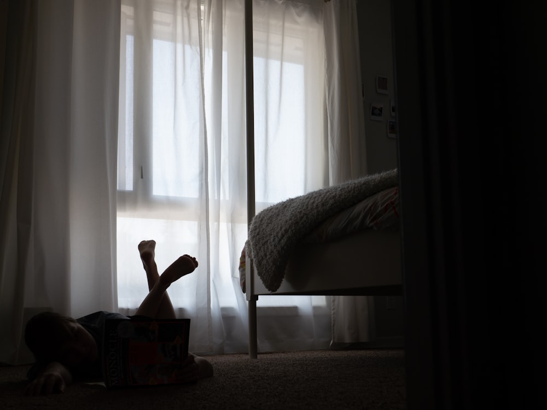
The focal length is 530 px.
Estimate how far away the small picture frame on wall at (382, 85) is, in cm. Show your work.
Opposite edges: (382, 76), (382, 94)
Physical size ≈ 11.0 cm
Apparent size = 94 − 76 = 18 px
Distance from the camera = focal length × physical size ÷ apparent size = 530 × 11.0 ÷ 18 = 323.9 cm
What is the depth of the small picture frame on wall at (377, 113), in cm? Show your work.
Opposite edges: (377, 103), (377, 120)
Physical size ≈ 10.3 cm
Apparent size = 120 − 103 = 17 px
Distance from the camera = focal length × physical size ÷ apparent size = 530 × 10.3 ÷ 17 = 321.1 cm
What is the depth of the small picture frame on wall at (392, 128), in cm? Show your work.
Opposite edges: (391, 120), (391, 138)
Physical size ≈ 11.0 cm
Apparent size = 138 − 120 = 18 px
Distance from the camera = focal length × physical size ÷ apparent size = 530 × 11.0 ÷ 18 = 323.9 cm
